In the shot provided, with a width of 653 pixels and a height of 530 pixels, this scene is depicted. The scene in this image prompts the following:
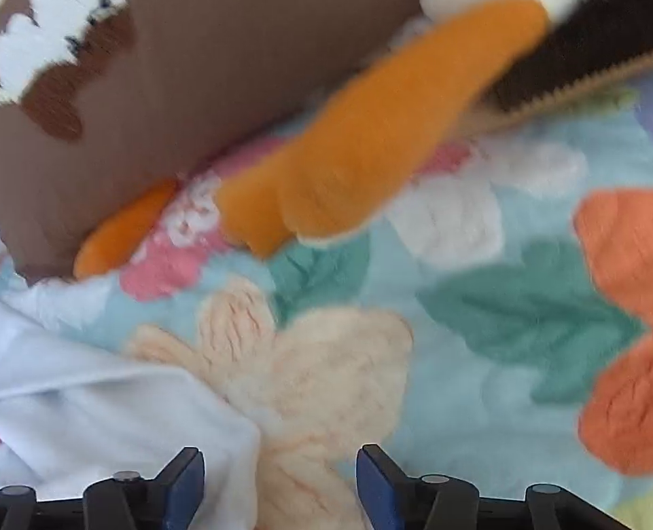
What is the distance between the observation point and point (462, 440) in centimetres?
14.8

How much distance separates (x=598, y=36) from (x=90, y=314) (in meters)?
0.327

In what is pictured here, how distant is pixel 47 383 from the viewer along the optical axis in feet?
0.718

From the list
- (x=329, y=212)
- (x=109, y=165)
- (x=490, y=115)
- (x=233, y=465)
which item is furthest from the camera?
(x=109, y=165)

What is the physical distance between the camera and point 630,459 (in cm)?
11.9

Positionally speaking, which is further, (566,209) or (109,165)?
(109,165)

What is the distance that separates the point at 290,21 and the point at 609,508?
0.256 metres

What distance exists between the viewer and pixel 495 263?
0.619ft

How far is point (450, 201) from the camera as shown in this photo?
0.705 feet

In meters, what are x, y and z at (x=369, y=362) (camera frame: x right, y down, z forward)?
(0.016, 0.036, 0.185)

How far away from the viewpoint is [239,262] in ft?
0.834

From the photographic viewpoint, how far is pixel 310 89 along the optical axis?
0.968ft

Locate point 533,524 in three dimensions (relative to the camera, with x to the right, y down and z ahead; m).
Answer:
(0.037, 0.043, 0.074)

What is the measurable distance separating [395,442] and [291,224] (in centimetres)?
7.8

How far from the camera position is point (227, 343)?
8.80 inches

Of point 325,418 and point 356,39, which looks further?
point 356,39

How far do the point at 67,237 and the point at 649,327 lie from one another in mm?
343

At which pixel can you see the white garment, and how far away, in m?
(94,388), 0.206 m
